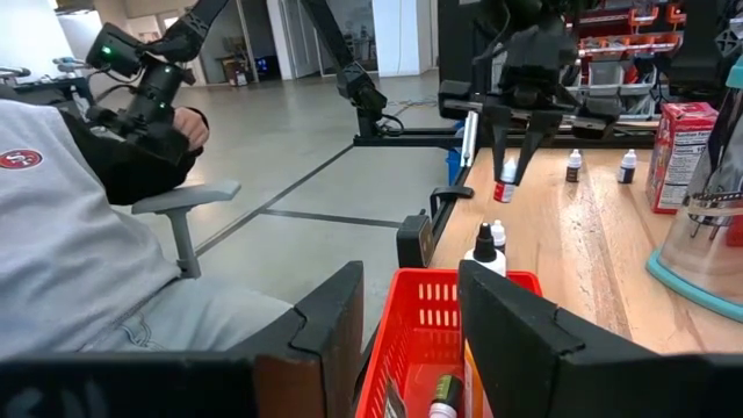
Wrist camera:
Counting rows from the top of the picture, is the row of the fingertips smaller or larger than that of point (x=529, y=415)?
Smaller.
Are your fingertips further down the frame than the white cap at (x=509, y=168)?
Yes.
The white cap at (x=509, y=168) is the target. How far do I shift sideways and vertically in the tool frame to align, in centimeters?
13.1 centimeters to the right, 4.2 centimeters down.
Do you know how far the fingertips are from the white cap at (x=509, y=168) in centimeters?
Roughly 31.9 centimeters.
